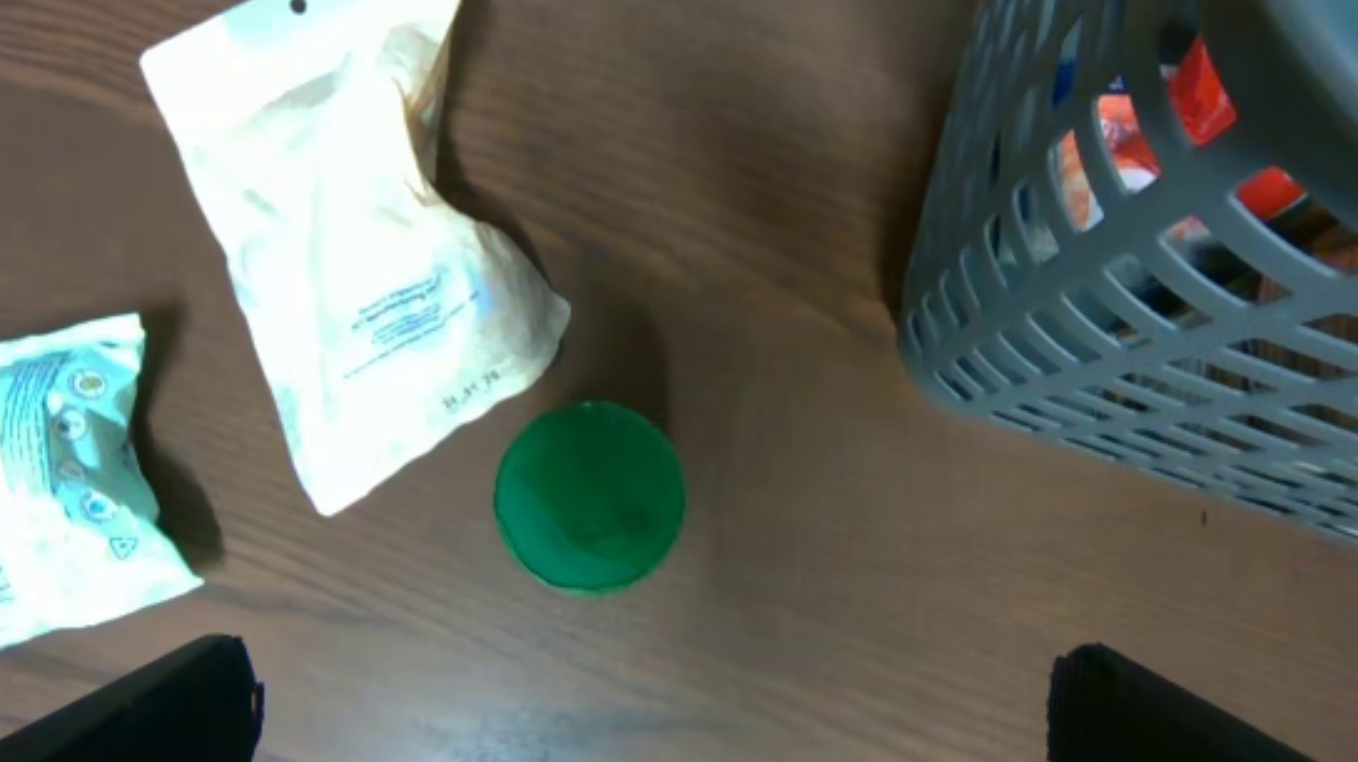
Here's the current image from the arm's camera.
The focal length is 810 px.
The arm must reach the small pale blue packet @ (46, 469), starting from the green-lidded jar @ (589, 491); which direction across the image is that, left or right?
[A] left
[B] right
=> A
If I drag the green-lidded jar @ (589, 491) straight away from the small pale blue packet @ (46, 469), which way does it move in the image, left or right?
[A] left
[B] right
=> B
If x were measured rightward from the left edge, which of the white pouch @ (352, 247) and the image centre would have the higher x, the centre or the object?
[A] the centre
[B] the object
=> A
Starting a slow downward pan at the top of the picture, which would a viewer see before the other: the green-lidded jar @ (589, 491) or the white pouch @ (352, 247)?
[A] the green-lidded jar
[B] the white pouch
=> B
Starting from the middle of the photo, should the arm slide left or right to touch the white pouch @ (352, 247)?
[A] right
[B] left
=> B
